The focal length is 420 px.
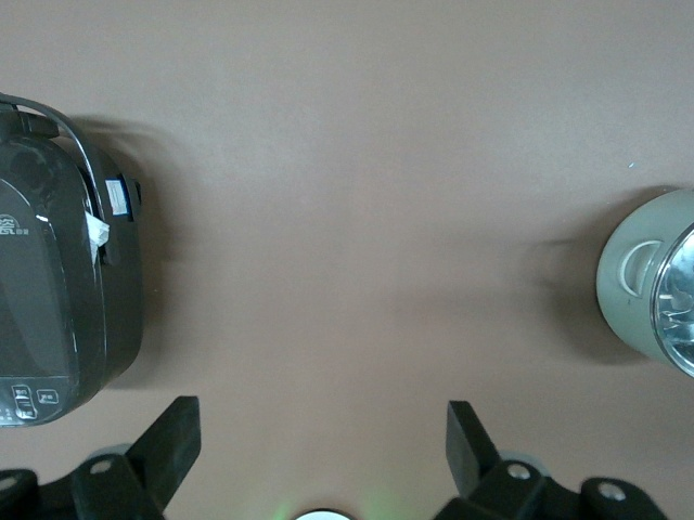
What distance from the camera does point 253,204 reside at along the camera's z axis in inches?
24.24

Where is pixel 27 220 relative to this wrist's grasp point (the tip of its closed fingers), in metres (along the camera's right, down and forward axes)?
(-0.322, -0.108, 0.264)

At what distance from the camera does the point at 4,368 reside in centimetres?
46.6

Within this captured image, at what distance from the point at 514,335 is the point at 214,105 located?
1.836ft

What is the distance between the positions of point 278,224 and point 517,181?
0.353 m

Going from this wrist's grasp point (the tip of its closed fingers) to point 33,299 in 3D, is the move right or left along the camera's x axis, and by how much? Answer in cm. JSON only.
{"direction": "left", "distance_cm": 33.1}

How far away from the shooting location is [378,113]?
1.934ft

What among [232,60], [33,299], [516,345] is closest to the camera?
[33,299]

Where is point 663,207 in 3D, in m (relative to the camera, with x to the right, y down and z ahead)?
(0.406, -0.074, 0.541)

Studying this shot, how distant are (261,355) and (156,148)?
1.134 feet

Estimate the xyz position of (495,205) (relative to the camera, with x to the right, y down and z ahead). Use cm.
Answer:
(21.0, -8.6, 61.0)

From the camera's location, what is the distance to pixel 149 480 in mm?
115

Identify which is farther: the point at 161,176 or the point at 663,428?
the point at 663,428

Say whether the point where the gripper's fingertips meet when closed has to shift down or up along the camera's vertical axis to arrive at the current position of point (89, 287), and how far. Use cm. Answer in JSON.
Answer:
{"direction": "up", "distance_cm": 3.6}

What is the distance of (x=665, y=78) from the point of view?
574mm

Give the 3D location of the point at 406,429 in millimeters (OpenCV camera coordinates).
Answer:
(90, 267, 679)

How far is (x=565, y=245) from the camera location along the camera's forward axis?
0.619 m

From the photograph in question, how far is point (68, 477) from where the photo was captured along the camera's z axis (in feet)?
0.346

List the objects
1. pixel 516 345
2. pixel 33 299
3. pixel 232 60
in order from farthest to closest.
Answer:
1. pixel 516 345
2. pixel 232 60
3. pixel 33 299

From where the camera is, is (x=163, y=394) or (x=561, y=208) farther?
(x=163, y=394)

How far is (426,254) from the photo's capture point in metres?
0.625

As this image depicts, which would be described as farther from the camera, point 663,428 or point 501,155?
point 663,428

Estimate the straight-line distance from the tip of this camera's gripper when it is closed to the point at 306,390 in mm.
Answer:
527

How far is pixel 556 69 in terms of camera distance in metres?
0.574

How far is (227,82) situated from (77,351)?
0.395 metres

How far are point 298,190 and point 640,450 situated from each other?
687 mm

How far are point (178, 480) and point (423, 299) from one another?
0.532m
